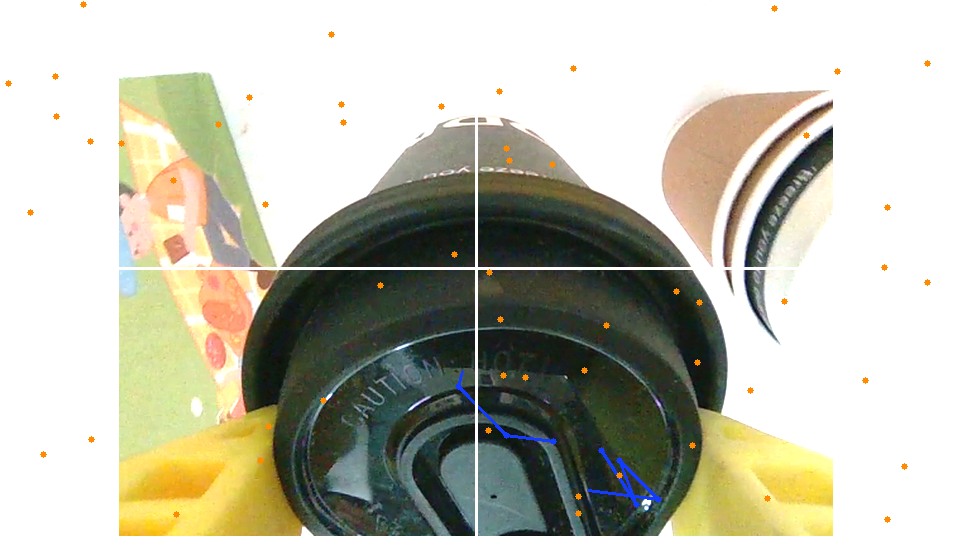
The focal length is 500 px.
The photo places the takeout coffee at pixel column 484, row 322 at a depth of 6.6 cm.
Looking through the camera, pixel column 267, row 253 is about 25.0 cm away.
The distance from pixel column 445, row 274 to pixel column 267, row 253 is 20.7 cm.
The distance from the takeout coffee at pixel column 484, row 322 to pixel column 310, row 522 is 5.1 cm.
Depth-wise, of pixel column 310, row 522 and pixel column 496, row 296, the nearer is pixel column 496, row 296.
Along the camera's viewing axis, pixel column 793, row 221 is 12.3 cm out.
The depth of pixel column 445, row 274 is 7.0 cm.
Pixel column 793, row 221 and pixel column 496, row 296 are 9.8 cm apart.
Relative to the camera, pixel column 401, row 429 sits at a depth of 7.6 cm.
